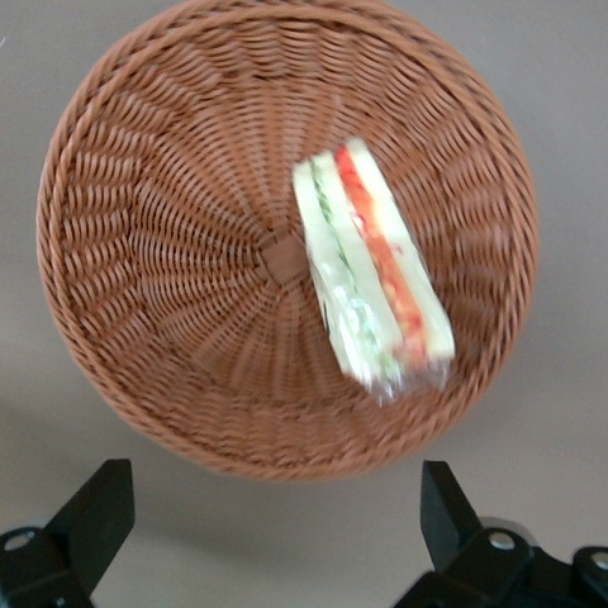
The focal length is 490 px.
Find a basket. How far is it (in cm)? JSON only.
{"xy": [151, 280], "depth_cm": 33.9}
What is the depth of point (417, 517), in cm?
39.3
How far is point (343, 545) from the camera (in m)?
0.406
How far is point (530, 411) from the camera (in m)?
0.358
